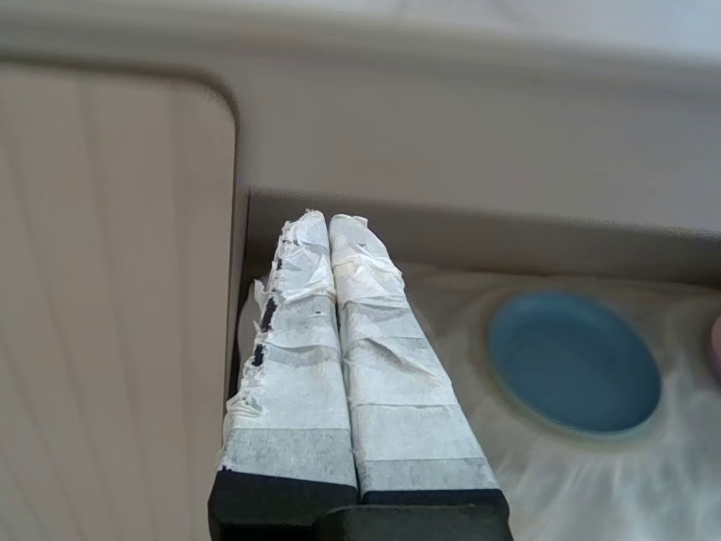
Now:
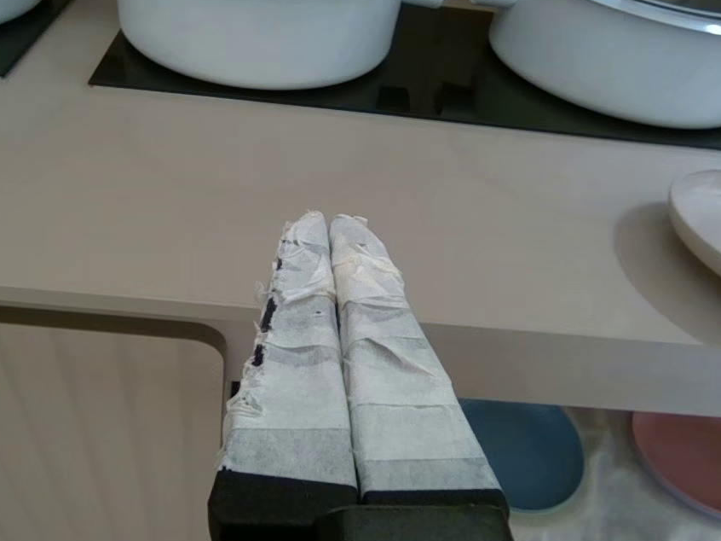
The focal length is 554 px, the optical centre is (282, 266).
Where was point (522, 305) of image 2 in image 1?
[677, 22]
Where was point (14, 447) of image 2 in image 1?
out of view
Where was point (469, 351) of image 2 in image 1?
[598, 91]
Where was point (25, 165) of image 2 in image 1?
out of view
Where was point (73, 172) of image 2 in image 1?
out of view
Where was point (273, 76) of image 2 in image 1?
out of view
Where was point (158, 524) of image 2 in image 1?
[146, 427]
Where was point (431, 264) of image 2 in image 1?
out of view
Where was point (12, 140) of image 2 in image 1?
out of view
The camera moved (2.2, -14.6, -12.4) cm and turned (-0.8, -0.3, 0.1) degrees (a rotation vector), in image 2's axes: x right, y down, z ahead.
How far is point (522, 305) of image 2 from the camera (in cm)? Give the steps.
In image 1: (677, 22)
Lens distortion: small
Without the rotation = (677, 22) rotated by (0.8, 0.3, -0.1) degrees = (683, 11)
Parallax in y = 11 - 305 = -294 px
Pixels from centre = 11 - 266 = -255 px
Depth = (focal length * move down - pixels from centre * move ahead) / parallax = (554 * (-14.6) - (-255) * (-12.4)) / (-294) = (-8088.4 - 3162) / (-294) = -11250.4 / (-294) = 38.3 cm
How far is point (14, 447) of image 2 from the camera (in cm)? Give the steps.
In image 1: out of view, so can't triangulate
Depth: about 47.4 cm
